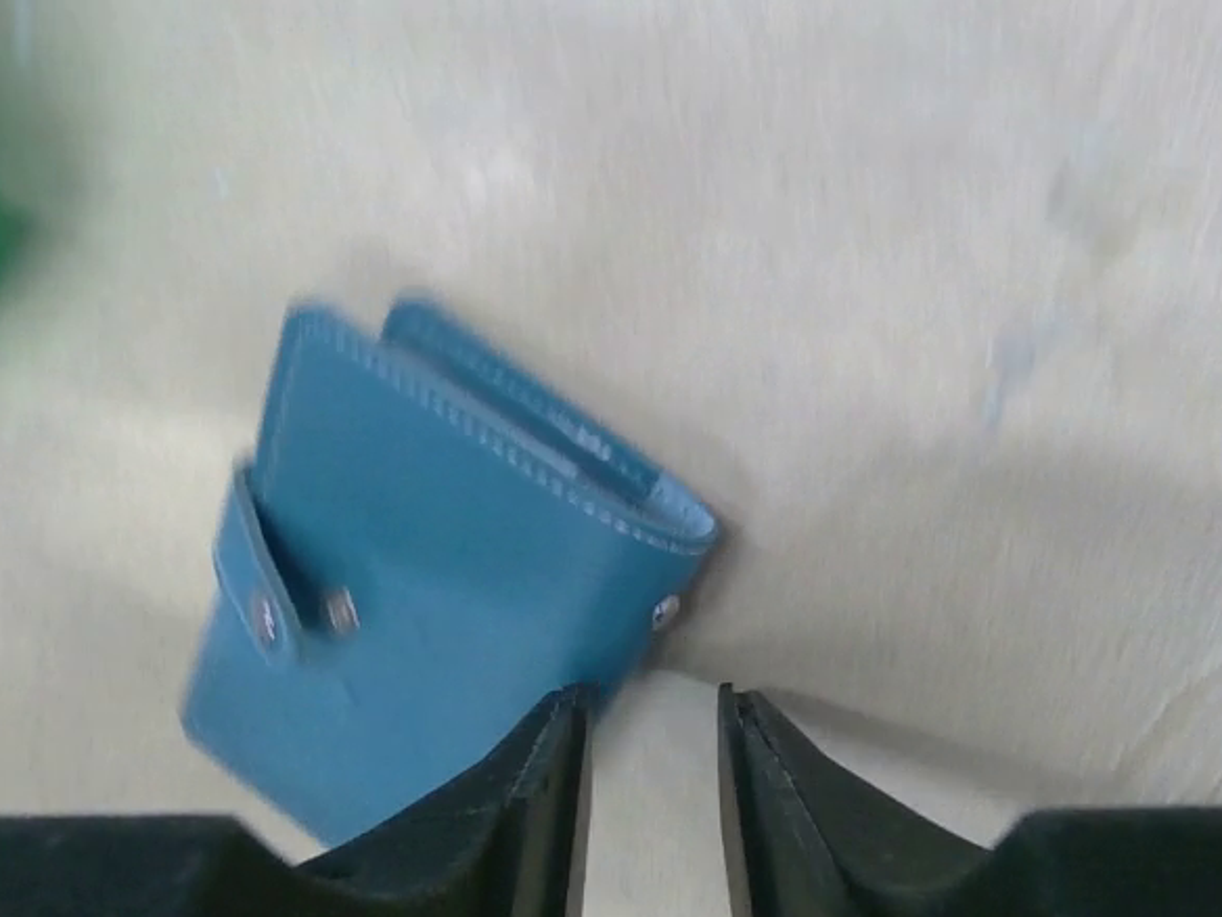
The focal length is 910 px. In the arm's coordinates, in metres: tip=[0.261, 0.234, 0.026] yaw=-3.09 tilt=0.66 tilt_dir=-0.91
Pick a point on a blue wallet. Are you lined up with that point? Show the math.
Blue wallet: pixel (463, 549)
Where the gripper would land if lowered vertically: (695, 637)
Offset right in the image ~ -0.033 m
Offset up in the image ~ 0.018 m
Image right, in the arm's axes = (cos(yaw), sin(yaw)) = (cos(-3.09), sin(-3.09)) = (-0.999, -0.052)
Image up, in the arm's axes = (-sin(yaw), cos(yaw)) = (0.052, -0.999)
Move = offset right * image right + offset up * image up = -0.033 * (-0.999, -0.052) + 0.018 * (0.052, -0.999) = (0.034, -0.016) m
Target = tip + move = (0.261, 0.234) + (0.034, -0.016) = (0.295, 0.218) m
Length of the move = sqrt(0.034**2 + (-0.016)**2) = 0.038 m
Lined up (within 0.02 m)? 0.038 >= 0.02, so no
